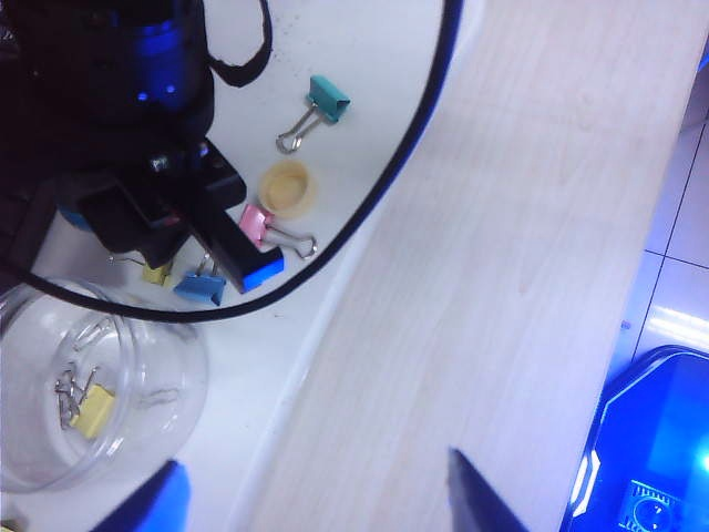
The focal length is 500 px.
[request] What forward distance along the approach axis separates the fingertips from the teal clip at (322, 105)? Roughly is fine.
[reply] 25 cm
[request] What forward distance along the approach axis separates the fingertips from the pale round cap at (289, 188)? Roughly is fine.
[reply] 22 cm
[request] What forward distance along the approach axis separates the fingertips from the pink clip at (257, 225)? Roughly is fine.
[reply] 20 cm
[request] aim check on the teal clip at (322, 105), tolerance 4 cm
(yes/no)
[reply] yes
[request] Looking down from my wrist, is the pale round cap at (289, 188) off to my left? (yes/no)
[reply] yes
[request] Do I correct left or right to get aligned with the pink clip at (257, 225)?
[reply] left
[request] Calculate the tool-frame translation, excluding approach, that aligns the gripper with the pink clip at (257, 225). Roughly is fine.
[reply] left by 5 cm / down by 4 cm
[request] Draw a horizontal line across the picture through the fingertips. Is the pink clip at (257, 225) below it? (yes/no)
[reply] no
